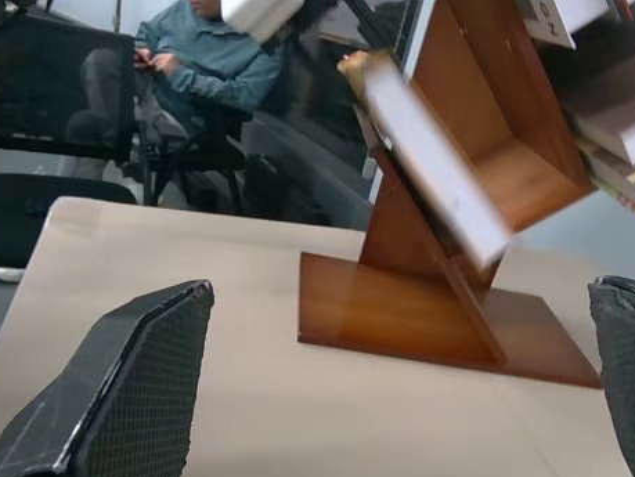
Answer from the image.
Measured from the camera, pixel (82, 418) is 6.2 cm away.
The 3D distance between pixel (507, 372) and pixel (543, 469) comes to 10.8 cm.
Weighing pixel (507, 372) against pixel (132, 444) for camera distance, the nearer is pixel (132, 444).
